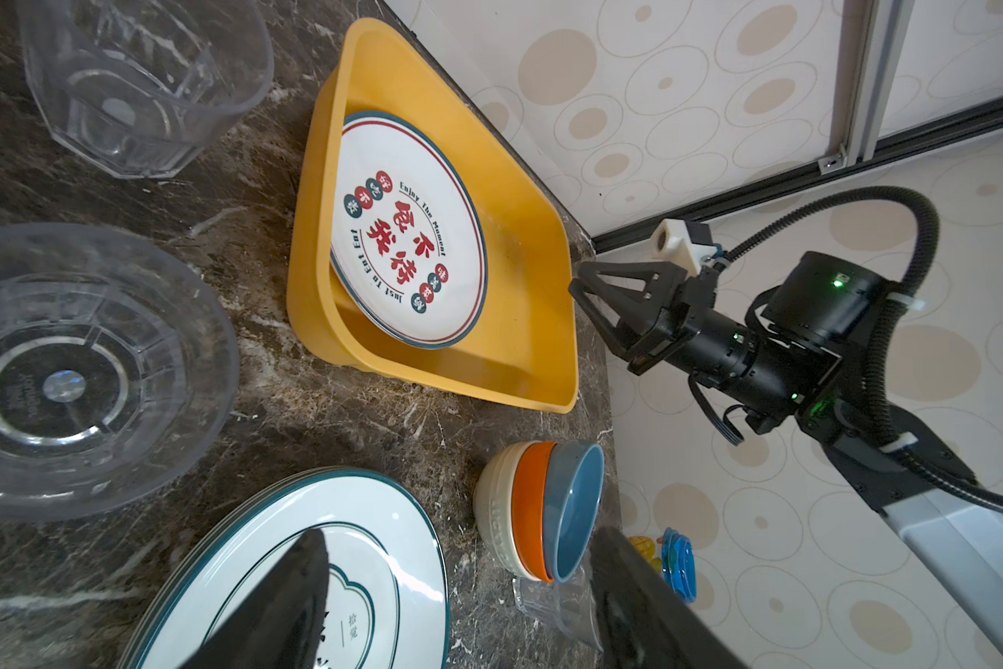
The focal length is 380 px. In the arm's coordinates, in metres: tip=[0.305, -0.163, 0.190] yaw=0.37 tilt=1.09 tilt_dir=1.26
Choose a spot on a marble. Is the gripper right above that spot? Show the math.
Marble: pixel (37, 596)
Going straight down, the gripper lands at: (191, 504)
Error right in the picture ≈ -0.051 m
Error up in the picture ≈ -0.030 m
Picture right, in the arm's axes = (cos(yaw), sin(yaw)) = (cos(0.37), sin(0.37)) = (0.932, 0.362)
Picture up, in the arm's axes = (-sin(yaw), cos(yaw)) = (-0.362, 0.932)
Move = error right · picture right + error up · picture up = -0.051 · (0.932, 0.362) + (-0.030) · (-0.362, 0.932) = (-0.037, -0.046) m
Goal = tip + move = (0.305, -0.163) + (-0.037, -0.046) = (0.268, -0.209) m
Distance to move = √((-0.037)² + (-0.046)²) = 0.059 m
Lined up (within 0.02 m)? 0.059 ≥ 0.02, so no
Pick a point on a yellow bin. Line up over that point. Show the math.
Yellow bin: pixel (514, 361)
Going straight down, the gripper lands at: (191, 504)
Error right in the picture ≈ 0.327 m
Error up in the picture ≈ 0.132 m
Picture right, in the arm's axes = (cos(yaw), sin(yaw)) = (cos(0.37), sin(0.37)) = (0.932, 0.362)
Picture up, in the arm's axes = (-sin(yaw), cos(yaw)) = (-0.362, 0.932)
Move = error right · picture right + error up · picture up = 0.327 · (0.932, 0.362) + 0.132 · (-0.362, 0.932) = (0.257, 0.241) m
Goal = tip + move = (0.305, -0.163) + (0.257, 0.241) = (0.562, 0.078) m
Distance to move = √(0.257² + 0.241²) = 0.352 m
Lined up before moving (within 0.02 m)? 0.352 ≥ 0.02, so no
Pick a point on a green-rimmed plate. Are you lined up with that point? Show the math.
Green-rimmed plate: pixel (386, 622)
Going straight down, the gripper lands at: (191, 504)
Error right in the picture ≈ 0.127 m
Error up in the picture ≈ -0.080 m
Picture right, in the arm's axes = (cos(yaw), sin(yaw)) = (cos(0.37), sin(0.37)) = (0.932, 0.362)
Picture up, in the arm's axes = (-sin(yaw), cos(yaw)) = (-0.362, 0.932)
Move = error right · picture right + error up · picture up = 0.127 · (0.932, 0.362) + (-0.080) · (-0.362, 0.932) = (0.147, -0.029) m
Goal = tip + move = (0.305, -0.163) + (0.147, -0.029) = (0.452, -0.192) m
Distance to move = √(0.147² + (-0.029)²) = 0.150 m
Lined up (within 0.02 m)? 0.150 ≥ 0.02, so no
